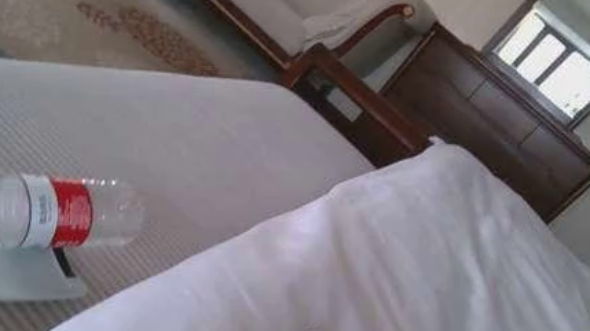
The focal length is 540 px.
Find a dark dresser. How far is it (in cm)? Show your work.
Pixel: (447, 88)
Edge pixels: (410, 58), (580, 194)
Size in pixels = √((580 - 410)² + (194 - 58)²) = 218 px
True size ≈ 114.4 cm
Depth = focal length × true size / size in pixels = 540 × 114.4 / 218 = 283.4 cm
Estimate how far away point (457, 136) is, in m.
2.941
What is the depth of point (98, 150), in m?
0.687
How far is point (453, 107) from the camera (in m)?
2.919
